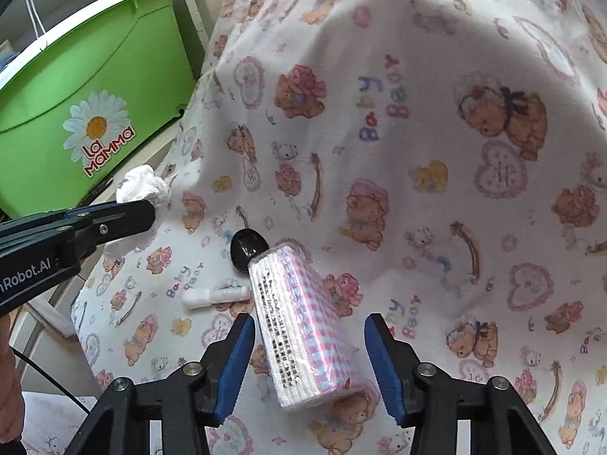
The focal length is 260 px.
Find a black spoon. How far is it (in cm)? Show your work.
Pixel: (247, 248)
Opposite edges: (232, 262), (259, 233)
Span in pixels = sqrt((259 - 232)^2 + (262 - 233)^2) = 40 px
True span: about 3.0 cm
Distance = focal length * true span / span in pixels = 260 * 3.0 / 40 = 19.5 cm
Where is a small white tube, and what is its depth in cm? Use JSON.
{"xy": [218, 295], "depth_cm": 17.2}
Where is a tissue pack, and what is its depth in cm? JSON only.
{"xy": [306, 331], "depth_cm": 10.0}
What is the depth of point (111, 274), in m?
0.218
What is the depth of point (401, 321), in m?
0.144
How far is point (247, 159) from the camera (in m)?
0.178
